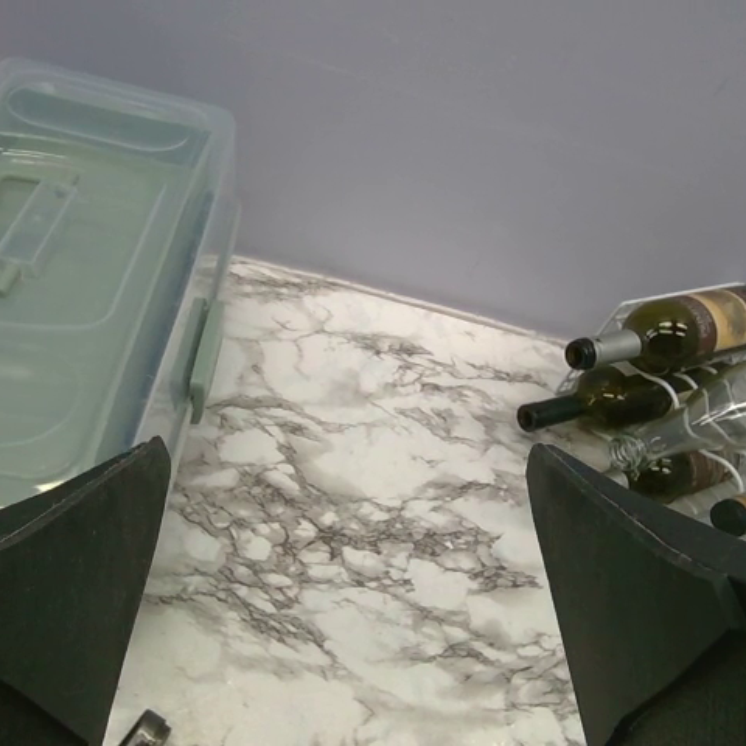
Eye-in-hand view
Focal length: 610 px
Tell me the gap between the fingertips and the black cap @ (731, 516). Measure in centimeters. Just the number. 41.8
